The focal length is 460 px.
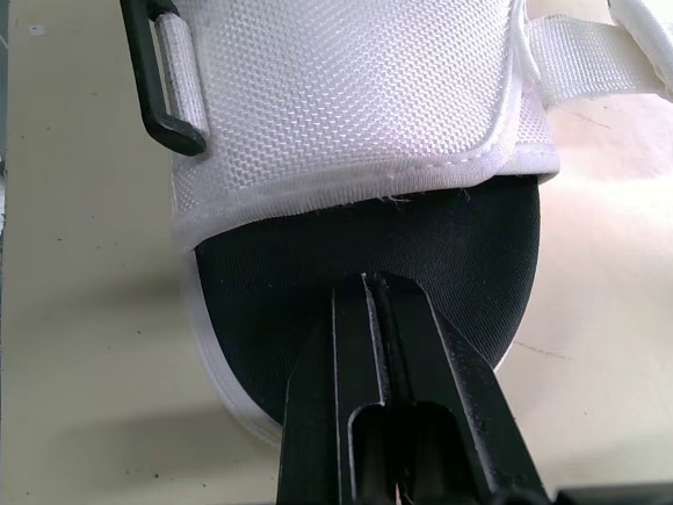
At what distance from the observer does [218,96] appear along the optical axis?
0.296 feet

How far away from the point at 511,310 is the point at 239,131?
0.071 metres

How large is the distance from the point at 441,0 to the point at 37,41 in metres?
0.133

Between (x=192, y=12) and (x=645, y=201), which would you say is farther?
(x=645, y=201)

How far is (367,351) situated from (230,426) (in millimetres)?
61

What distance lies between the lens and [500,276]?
10.5cm

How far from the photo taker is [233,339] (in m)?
0.100

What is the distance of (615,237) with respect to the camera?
13.5cm

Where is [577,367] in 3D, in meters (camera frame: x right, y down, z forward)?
(0.064, 0.031, 0.121)

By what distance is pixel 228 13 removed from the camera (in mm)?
94

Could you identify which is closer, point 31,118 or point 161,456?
point 161,456

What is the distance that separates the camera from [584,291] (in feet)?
0.421

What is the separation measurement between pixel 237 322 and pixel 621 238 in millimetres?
114

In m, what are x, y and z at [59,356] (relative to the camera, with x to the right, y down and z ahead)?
(-0.070, 0.027, 0.112)

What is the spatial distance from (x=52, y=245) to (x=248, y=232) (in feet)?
0.203

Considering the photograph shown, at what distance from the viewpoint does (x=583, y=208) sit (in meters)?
0.137

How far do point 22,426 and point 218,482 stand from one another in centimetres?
4.9

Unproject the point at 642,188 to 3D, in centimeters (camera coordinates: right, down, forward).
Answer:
(9.5, -2.0, 14.2)

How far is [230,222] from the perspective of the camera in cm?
8.8

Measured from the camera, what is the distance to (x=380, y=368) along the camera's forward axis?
0.065m

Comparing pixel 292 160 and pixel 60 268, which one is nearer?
pixel 292 160
